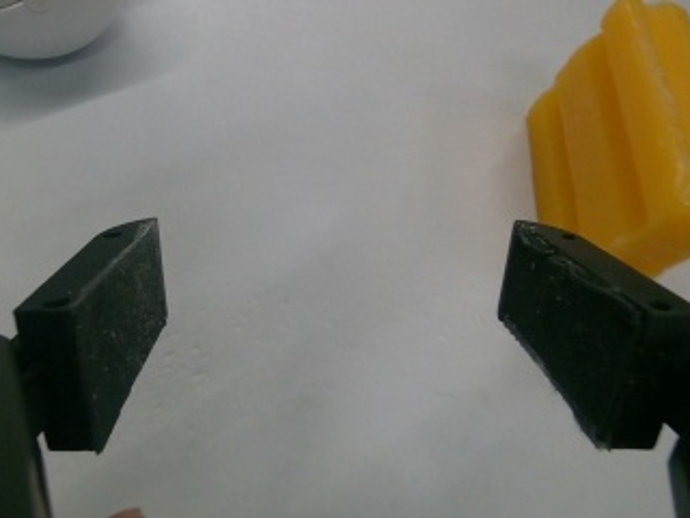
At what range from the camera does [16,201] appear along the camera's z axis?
172mm

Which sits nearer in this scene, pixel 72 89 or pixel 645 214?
pixel 645 214

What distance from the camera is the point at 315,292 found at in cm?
18.2

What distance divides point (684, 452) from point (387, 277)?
0.409 ft

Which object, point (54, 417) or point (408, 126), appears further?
point (408, 126)

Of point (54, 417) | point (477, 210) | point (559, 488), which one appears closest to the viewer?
point (54, 417)

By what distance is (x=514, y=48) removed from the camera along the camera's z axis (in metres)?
0.279

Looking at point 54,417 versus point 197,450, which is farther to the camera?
point 197,450

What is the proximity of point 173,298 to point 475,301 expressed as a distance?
4.70 inches

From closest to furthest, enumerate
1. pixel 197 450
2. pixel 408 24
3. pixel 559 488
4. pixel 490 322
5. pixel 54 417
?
pixel 54 417 → pixel 197 450 → pixel 559 488 → pixel 490 322 → pixel 408 24

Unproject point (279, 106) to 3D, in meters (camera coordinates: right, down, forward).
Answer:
(-0.032, -0.073, 0.223)

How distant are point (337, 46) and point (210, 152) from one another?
9.9cm

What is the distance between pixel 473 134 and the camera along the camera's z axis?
0.240 metres

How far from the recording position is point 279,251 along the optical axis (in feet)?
0.613

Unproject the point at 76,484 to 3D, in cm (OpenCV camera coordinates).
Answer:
(-8.1, 6.9, 13.4)

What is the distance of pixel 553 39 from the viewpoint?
0.289 meters

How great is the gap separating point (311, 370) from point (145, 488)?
0.065 metres

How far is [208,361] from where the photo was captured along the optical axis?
160 mm

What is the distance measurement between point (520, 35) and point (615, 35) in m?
0.098

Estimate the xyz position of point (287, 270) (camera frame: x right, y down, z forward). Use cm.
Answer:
(-2.3, 0.5, 18.4)

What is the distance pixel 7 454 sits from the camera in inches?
1.97

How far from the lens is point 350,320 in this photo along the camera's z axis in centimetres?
18.0

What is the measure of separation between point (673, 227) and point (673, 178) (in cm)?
1.6
